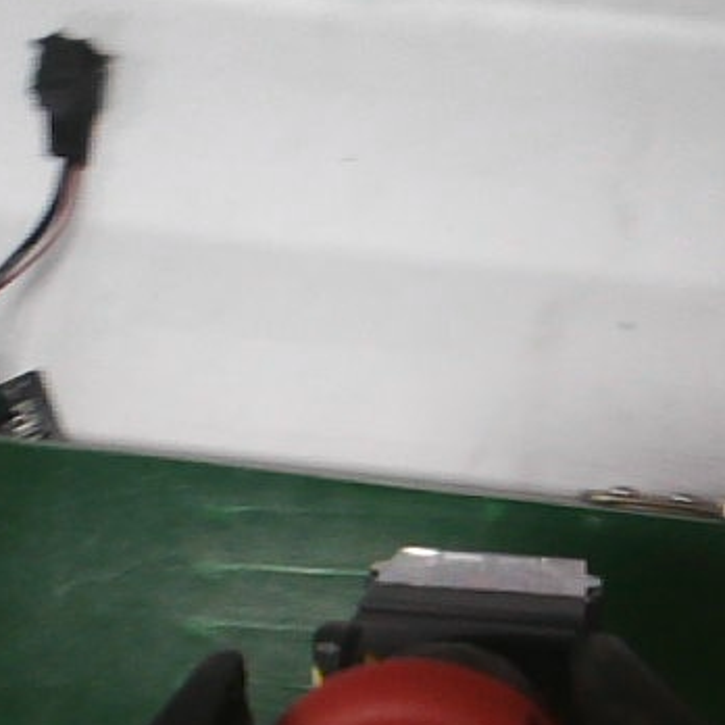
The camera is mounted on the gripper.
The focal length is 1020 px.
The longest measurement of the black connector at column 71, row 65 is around 3.7 cm.
